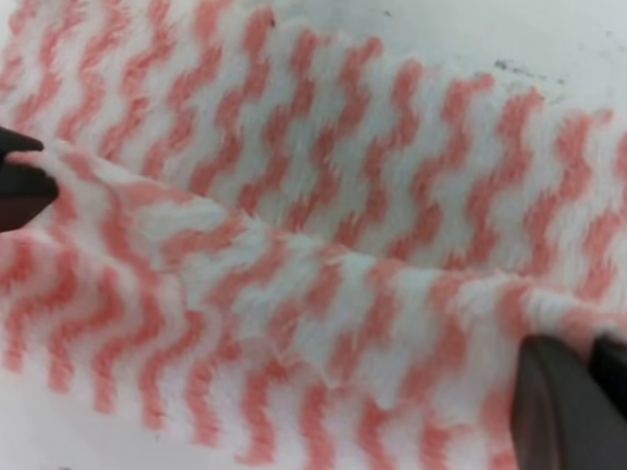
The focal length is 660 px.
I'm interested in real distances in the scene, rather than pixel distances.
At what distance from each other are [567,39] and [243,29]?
89 mm

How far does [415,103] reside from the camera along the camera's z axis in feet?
0.560

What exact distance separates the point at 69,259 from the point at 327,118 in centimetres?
7.2

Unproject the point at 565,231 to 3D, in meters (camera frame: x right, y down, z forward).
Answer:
(0.060, -0.001, 0.159)

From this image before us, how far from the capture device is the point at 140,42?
17.9 cm

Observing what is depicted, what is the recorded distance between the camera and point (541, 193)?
0.534 ft

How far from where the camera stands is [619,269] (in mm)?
156

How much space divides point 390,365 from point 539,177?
6.7cm

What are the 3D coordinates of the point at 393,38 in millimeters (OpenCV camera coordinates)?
(23, -56, 188)

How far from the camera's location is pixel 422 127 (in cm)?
16.9

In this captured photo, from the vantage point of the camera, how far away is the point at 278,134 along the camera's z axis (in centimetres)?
17.2

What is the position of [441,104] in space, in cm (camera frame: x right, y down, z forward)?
(3.3, -3.3, 17.0)

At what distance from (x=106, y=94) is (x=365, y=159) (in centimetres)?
7.1

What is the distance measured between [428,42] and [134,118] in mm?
84

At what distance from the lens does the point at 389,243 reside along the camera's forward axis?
161 mm

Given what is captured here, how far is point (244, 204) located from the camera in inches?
6.53

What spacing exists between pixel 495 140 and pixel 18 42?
13.9cm

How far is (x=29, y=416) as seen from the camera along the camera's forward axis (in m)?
0.188
